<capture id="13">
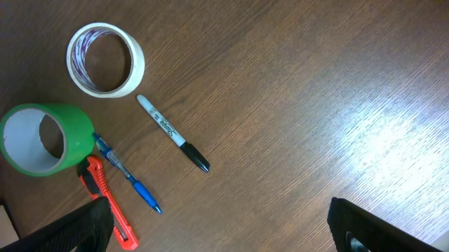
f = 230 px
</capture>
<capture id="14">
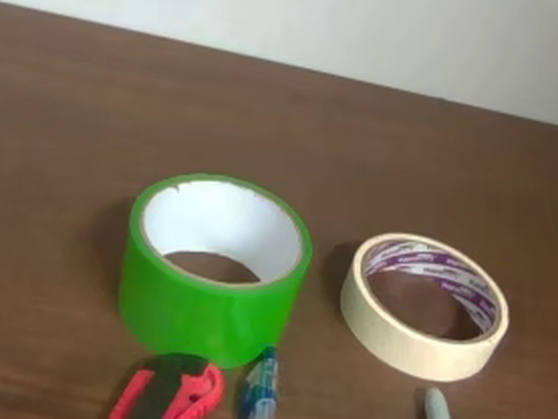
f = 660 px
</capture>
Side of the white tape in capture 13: left.
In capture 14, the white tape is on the right.
